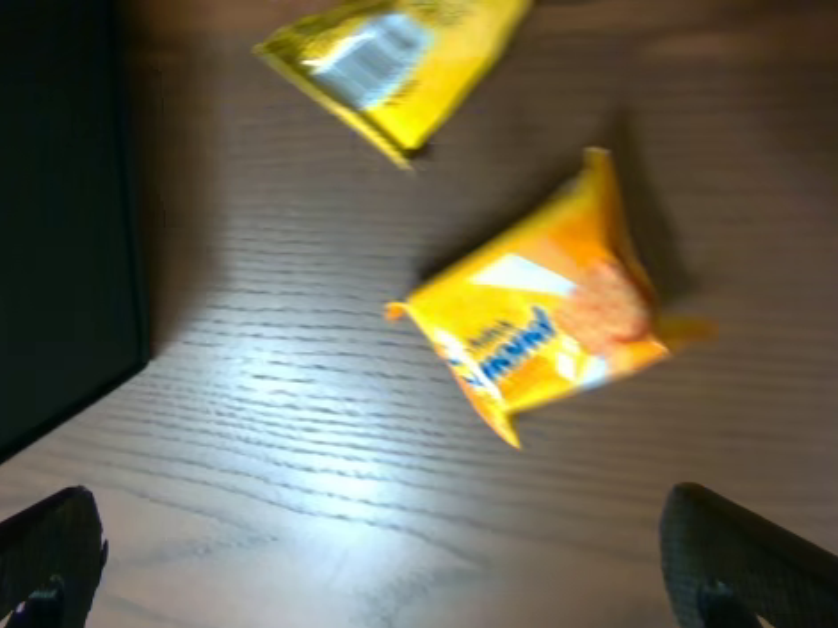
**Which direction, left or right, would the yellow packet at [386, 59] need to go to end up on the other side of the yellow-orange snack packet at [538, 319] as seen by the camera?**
Right.

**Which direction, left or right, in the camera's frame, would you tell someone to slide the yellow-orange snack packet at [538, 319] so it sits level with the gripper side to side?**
Left.

